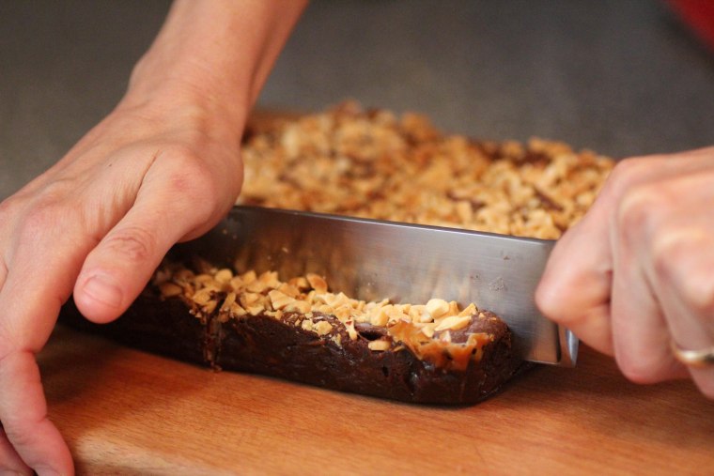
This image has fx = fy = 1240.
- What distance is there between the brownie slice at (317, 334) and the knife at (396, 265)? (Unit: centimetres) Just the number.
= 4.6
- What's the biggest dimension of the brownie slice at (317, 334)? (Unit: centimetres) Just the number.
= 17.9
- Measured side to side, is the brownie slice at (317, 334) larger than 2 cm?
= yes
- Tell me the distance from the viewpoint to the brownie slice at (317, 334). (Unit: centimetres) Just the number.
= 47.4
